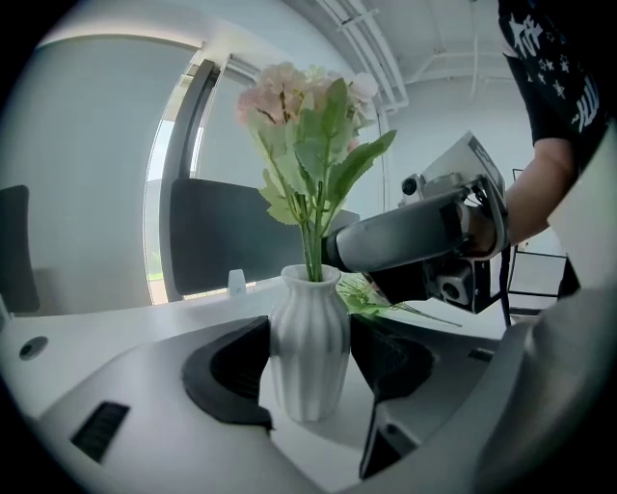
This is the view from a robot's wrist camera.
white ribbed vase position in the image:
(x=308, y=346)
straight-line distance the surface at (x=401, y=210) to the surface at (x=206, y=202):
12.8 inches
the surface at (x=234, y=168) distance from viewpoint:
20.3 inches
